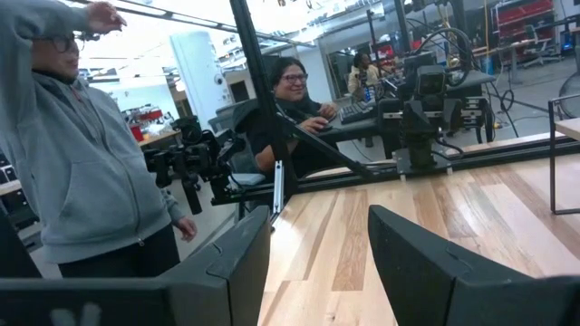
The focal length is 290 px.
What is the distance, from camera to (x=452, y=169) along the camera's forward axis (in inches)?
27.28

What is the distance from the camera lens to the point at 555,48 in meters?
3.949

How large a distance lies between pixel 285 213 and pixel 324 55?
4.355 metres

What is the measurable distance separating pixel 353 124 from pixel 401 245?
4.004 ft

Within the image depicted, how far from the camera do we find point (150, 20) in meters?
3.874

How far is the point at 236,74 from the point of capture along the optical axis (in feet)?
13.879

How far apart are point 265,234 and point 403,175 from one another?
689 millimetres

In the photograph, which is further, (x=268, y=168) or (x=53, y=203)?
(x=268, y=168)

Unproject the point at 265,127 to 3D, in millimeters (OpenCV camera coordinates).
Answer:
(-68, -102, 800)

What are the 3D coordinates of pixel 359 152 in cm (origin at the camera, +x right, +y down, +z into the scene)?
(29.0, -5.2, 125.4)

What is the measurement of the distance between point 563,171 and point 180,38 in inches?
166.95

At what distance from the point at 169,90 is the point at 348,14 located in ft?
9.538

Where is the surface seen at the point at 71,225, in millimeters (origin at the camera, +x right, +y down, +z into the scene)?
(-488, 136, 648)

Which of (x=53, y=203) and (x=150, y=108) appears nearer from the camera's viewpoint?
(x=53, y=203)

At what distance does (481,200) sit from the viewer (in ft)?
1.778

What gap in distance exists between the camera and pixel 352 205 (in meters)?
0.673

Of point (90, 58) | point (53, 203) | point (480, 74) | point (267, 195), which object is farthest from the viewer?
point (90, 58)

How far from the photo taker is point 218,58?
13.860 feet

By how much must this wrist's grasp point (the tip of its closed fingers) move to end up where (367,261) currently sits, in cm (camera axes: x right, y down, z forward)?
(11.0, 13.4, 35.5)

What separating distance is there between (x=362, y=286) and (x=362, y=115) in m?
0.933

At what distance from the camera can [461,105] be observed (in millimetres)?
544

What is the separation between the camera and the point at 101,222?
67.1 cm

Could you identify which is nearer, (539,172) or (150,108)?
(539,172)

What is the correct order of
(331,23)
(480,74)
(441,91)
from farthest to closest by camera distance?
(331,23), (480,74), (441,91)

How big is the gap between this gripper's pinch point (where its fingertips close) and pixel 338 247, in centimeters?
44.2

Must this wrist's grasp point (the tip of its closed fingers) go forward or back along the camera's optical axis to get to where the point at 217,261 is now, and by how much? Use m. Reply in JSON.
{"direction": "back", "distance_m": 0.043}

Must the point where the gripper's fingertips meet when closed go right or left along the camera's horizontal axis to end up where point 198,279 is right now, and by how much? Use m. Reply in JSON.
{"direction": "left", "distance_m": 0.029}
